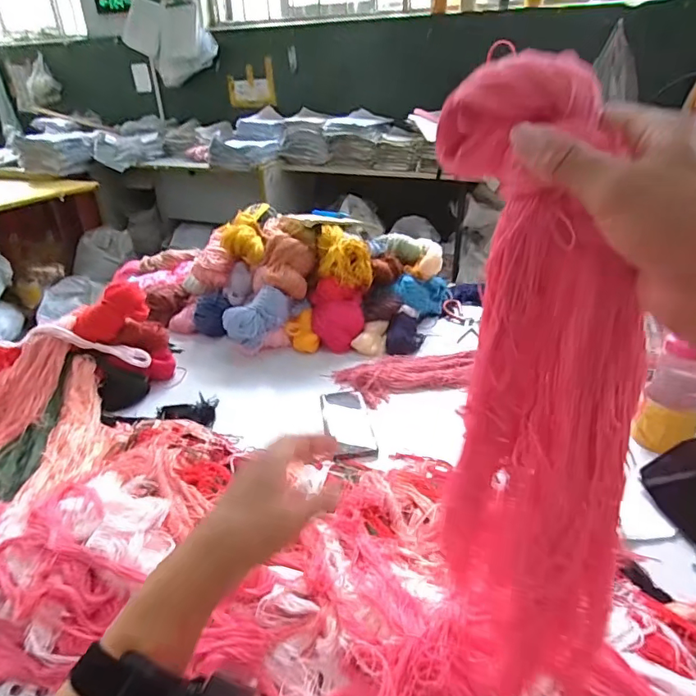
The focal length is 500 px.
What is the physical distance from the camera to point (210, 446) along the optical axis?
726mm

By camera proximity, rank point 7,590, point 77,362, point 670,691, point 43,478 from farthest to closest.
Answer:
1. point 77,362
2. point 43,478
3. point 7,590
4. point 670,691

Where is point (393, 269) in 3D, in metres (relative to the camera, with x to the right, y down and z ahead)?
(0.102, -0.176, 1.110)

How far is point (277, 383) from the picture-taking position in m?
0.952

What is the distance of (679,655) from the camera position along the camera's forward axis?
1.494 ft

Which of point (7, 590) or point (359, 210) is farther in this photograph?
point (359, 210)

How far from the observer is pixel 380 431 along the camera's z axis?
2.654 ft

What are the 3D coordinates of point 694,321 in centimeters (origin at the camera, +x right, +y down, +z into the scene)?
(14.9, -1.1, 21.3)

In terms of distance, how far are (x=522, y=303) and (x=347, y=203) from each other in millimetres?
2559

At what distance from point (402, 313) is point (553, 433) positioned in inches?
30.75

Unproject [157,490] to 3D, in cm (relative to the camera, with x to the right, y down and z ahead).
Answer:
(-23.6, 17.7, 61.6)

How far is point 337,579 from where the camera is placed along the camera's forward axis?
1.724 feet

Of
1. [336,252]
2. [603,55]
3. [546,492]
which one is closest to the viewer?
[546,492]

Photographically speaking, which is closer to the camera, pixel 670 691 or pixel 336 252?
pixel 670 691

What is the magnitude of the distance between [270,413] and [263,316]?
8.88 inches

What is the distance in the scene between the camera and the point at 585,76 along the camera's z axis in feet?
0.828

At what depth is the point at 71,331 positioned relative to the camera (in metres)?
0.872

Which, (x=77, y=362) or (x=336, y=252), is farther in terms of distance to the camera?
(x=336, y=252)

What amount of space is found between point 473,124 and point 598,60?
8.403 ft

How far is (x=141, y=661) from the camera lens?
27.8cm

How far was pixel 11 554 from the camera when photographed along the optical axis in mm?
551

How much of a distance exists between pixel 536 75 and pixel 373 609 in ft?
1.509
